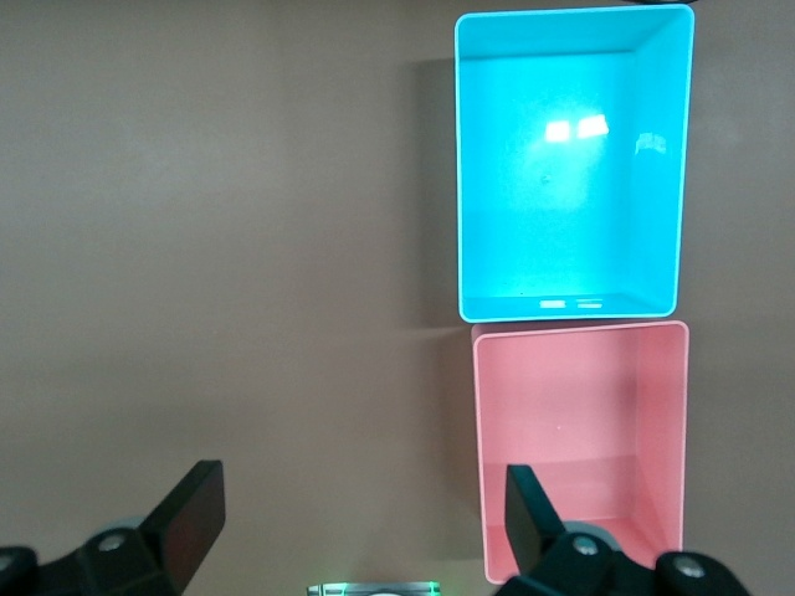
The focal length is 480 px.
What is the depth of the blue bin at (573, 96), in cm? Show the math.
Physical size: about 24.9 cm
Edges: (458, 165), (684, 162)
Size in pixels = sqrt((684 - 458)^2 + (165 - 162)^2) = 226 px
Distance from the camera = focal length * physical size / size in pixels = 480 * 24.9 / 226 = 52.9 cm
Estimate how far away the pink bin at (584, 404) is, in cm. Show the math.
Physical size: about 24.9 cm
Edges: (479, 454), (684, 447)
Size in pixels = sqrt((684 - 479)^2 + (454 - 447)^2) = 205 px
Distance from the camera = focal length * physical size / size in pixels = 480 * 24.9 / 205 = 58.3 cm
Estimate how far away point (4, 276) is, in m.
0.636
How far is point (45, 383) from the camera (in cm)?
65.8
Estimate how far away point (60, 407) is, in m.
0.663
